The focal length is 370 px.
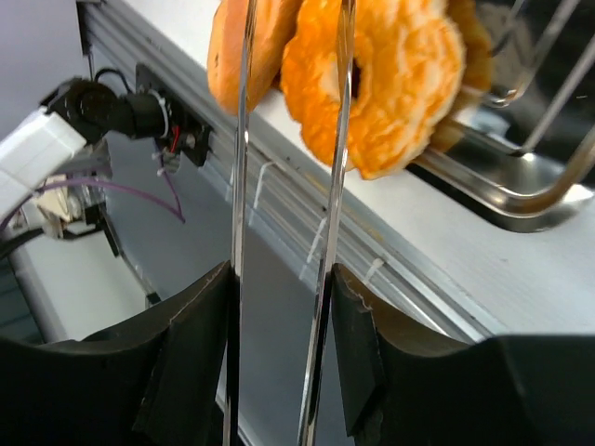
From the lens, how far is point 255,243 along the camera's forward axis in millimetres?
479

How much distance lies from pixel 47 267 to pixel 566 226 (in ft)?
9.735

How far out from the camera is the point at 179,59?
0.484 m

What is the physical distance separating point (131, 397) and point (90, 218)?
112.0cm

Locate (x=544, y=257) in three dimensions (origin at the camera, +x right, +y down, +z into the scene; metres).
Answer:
(0.159, 0.019, 0.232)

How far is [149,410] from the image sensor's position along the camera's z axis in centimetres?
6.4

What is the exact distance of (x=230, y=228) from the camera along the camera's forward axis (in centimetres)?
51.3

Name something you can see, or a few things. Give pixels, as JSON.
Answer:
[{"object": "glossy orange ring doughnut", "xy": [390, 75]}]

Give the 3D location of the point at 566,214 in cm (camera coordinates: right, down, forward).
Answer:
(15.9, -0.8, 21.3)

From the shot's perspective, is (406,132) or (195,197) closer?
(406,132)

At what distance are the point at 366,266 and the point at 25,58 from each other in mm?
705

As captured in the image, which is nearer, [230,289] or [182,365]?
[182,365]

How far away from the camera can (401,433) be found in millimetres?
60

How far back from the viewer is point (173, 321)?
0.084 metres

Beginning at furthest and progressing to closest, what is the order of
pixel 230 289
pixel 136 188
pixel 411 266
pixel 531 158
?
pixel 136 188
pixel 411 266
pixel 531 158
pixel 230 289

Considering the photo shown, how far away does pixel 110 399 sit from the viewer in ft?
0.185

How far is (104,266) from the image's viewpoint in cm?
264.3
